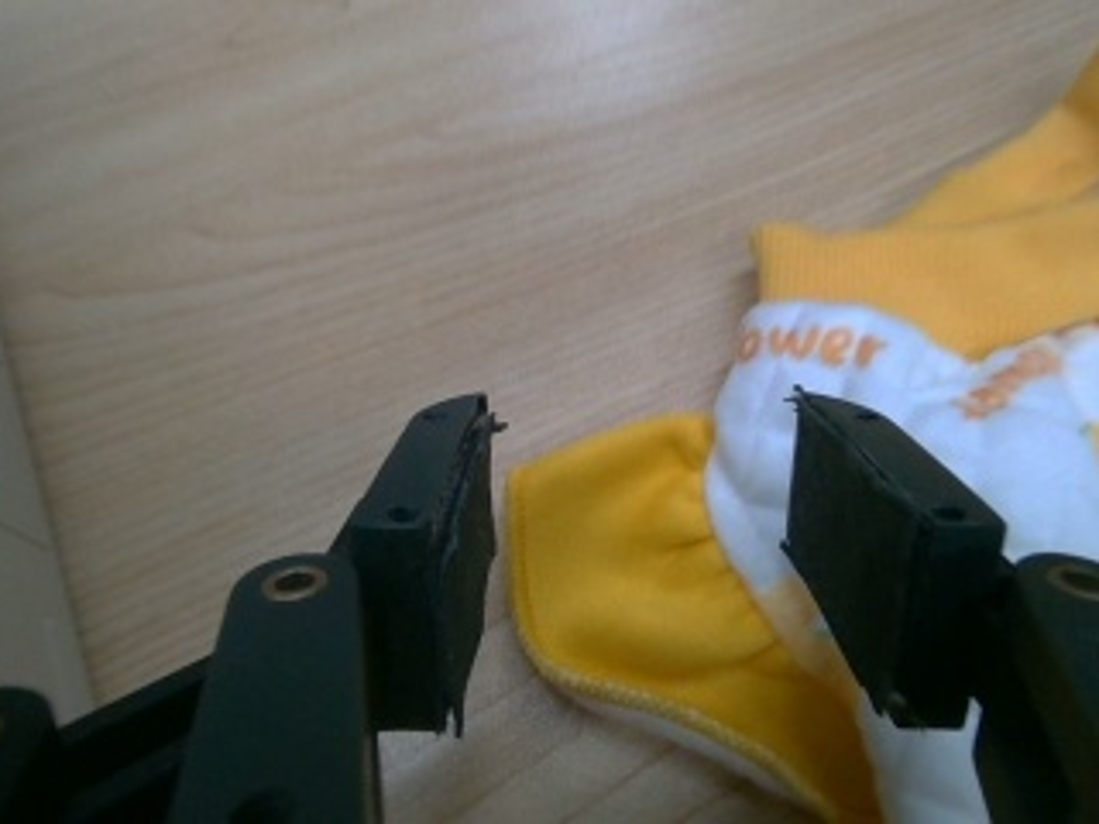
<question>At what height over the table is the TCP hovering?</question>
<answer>The drop is 0.8 in.</answer>
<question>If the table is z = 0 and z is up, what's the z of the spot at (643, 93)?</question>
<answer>It's 0.0 in up.</answer>
